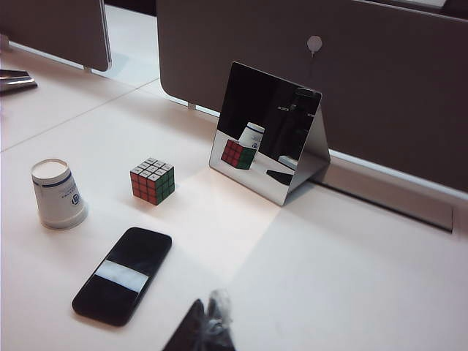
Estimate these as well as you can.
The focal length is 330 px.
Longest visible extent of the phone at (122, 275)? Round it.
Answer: 6in.
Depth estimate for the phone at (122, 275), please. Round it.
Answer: 19in.
